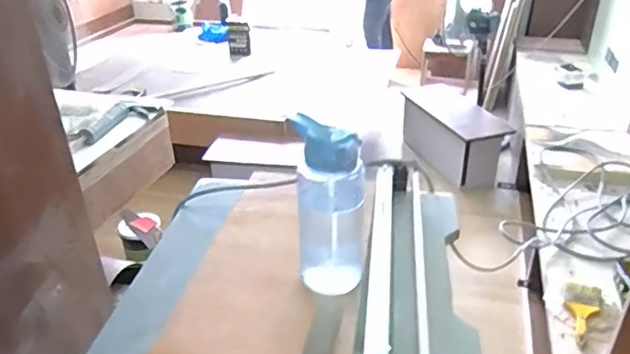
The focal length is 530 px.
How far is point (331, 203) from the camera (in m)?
0.821
